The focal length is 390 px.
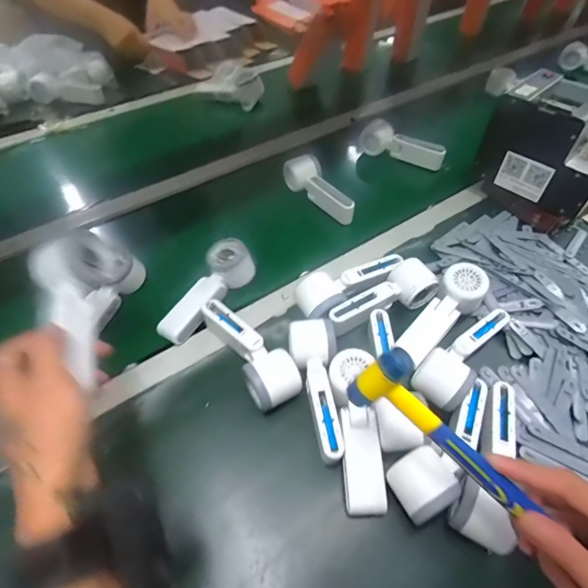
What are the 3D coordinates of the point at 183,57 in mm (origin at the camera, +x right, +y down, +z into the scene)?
(-279, -595, 975)

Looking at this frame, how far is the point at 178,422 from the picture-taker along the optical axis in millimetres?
450

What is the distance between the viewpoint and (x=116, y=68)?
40.88 inches

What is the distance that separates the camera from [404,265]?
0.536m

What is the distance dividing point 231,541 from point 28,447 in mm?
224

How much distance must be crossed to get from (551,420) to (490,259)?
243mm

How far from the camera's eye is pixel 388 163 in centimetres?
77.6

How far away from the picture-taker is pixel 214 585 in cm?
36.2

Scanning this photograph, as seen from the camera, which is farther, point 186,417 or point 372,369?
point 186,417

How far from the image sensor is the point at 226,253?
543 millimetres

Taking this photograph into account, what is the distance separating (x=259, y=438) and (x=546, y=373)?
0.353 metres

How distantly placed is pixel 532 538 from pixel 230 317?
0.364 m

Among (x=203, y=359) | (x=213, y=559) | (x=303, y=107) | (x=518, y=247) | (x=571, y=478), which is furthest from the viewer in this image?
(x=303, y=107)

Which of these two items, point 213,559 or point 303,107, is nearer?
point 213,559

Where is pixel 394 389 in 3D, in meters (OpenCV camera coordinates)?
(0.078, 0.074, 0.299)

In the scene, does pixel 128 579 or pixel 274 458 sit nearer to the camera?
pixel 128 579

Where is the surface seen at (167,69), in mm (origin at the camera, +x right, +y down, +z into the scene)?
(-328, -582, 1001)

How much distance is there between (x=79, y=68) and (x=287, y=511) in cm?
106.2

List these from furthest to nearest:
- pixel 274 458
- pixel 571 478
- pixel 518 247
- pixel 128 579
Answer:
pixel 518 247, pixel 274 458, pixel 571 478, pixel 128 579

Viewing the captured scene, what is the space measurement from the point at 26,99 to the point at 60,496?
981 millimetres

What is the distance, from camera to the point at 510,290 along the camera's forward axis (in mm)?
541

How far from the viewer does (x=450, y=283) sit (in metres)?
0.507

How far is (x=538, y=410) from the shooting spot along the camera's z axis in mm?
447
